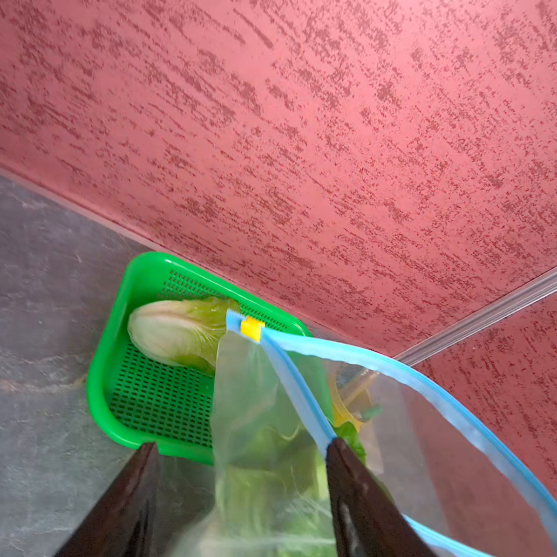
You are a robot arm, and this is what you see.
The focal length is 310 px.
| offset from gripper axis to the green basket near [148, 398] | 13.3 centimeters left, 25.5 centimeters down. |
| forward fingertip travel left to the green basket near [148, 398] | 26.1 centimeters. |
